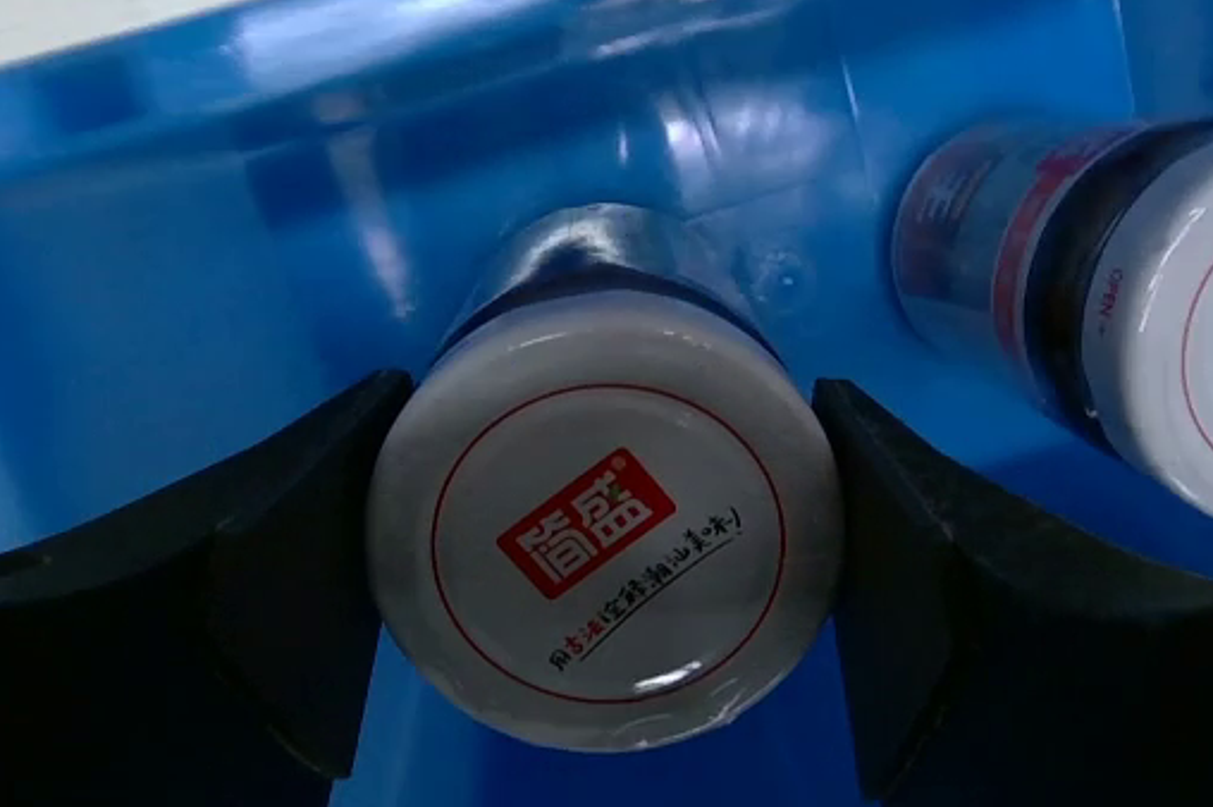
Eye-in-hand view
I'm curious how wide the white lid at (607, 528) is. Measure in meters. A rough figure will do.
Answer:
0.06
How far away from the viewer does the glossy blue plastic bin sit (meters)? A rough figure will do.
Answer:
0.20
Depth reading at the white lid at (607, 528) (meters)? A rough figure will do.
Answer:
0.11
